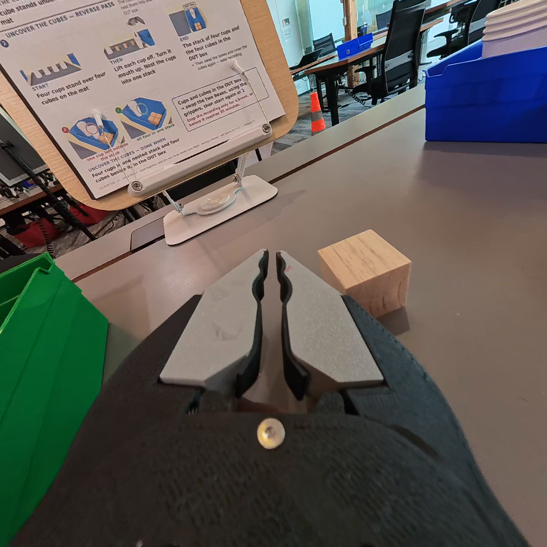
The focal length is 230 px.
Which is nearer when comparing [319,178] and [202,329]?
[202,329]

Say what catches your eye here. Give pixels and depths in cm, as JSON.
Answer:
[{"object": "grey desk", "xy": [444, 236], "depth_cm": 23.4}, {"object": "blue bin", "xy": [485, 97], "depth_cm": 30.9}, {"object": "green bin", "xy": [44, 355], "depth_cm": 17.4}, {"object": "instruction board", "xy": [142, 89], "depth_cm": 28.2}]

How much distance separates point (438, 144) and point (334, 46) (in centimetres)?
598.1

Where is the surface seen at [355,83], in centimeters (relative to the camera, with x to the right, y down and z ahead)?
(155.5, -360.0, 435.8)

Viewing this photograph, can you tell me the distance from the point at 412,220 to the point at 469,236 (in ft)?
0.19

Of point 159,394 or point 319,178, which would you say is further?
point 319,178

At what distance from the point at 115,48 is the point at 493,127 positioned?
0.50 metres

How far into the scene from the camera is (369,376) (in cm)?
6.5

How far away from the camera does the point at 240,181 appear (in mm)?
481

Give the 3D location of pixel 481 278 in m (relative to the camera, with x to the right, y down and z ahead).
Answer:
(0.171, 0.004, 0.190)

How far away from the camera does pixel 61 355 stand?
0.19 m

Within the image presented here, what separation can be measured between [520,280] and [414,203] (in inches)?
5.65

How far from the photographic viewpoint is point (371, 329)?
0.08 metres

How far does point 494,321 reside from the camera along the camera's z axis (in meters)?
0.16

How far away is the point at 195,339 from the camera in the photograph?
7.6cm

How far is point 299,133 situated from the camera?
3.77 m

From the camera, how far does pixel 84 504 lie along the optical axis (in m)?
0.04
